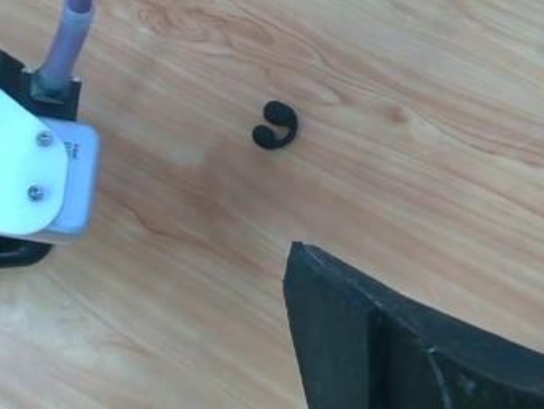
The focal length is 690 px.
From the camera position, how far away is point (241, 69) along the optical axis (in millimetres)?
401

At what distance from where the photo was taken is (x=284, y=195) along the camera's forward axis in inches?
15.36

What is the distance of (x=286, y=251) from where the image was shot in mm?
385

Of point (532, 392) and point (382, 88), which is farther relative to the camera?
point (382, 88)

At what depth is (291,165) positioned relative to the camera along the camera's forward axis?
39.3 centimetres

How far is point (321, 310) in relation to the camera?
0.424ft

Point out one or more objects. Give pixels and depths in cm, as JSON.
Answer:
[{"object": "black earbuds", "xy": [273, 125], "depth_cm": 39.4}]

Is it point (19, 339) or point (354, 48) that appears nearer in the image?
point (19, 339)

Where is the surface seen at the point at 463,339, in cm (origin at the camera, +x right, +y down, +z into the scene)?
(2.4, 1.8, 9.9)

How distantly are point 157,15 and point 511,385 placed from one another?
1.197 ft

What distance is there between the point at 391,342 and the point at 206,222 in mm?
292

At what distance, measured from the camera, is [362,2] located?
0.409 metres

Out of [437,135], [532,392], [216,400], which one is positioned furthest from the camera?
[437,135]

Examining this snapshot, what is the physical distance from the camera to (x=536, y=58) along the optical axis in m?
0.405

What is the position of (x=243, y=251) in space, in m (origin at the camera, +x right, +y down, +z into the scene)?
(-0.017, 0.026, 0.384)

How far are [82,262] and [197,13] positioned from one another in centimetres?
16.2

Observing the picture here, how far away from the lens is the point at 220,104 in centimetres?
39.7

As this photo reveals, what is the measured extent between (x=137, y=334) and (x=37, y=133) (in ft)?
0.587
